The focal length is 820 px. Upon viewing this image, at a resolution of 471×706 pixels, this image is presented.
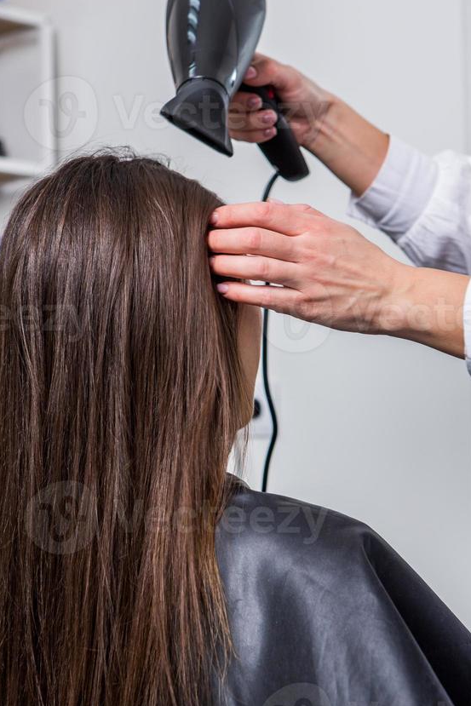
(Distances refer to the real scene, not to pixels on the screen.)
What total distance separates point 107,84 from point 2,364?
3.17ft

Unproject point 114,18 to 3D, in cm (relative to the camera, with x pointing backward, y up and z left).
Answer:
(-163, 67, 24)

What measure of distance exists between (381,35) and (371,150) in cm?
23

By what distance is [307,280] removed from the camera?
81 cm

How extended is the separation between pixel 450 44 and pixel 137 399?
2.55ft

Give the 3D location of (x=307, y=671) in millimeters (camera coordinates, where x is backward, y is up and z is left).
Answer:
(-763, -291, -66)

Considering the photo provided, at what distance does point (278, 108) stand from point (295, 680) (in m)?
0.77

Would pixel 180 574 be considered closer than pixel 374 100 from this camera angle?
Yes

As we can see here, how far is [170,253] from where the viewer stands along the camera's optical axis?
2.63 ft

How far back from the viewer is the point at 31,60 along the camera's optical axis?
68.0 inches

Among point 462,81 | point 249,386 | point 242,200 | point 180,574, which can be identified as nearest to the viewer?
point 180,574

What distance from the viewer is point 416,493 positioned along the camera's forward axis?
50.4 inches

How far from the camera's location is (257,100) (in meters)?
1.14

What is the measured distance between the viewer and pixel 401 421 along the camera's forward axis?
4.24 feet

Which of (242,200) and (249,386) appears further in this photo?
(242,200)

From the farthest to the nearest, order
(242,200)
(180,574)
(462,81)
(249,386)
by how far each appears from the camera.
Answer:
(242,200) → (462,81) → (249,386) → (180,574)

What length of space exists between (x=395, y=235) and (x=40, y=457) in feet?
2.16

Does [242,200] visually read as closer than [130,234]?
No

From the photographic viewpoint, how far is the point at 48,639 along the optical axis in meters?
0.83

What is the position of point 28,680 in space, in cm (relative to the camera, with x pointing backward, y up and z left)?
(-83, -33, 21)

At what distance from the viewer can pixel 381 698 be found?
2.40 feet

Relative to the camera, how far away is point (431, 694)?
0.73 m

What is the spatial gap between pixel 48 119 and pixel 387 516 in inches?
41.0
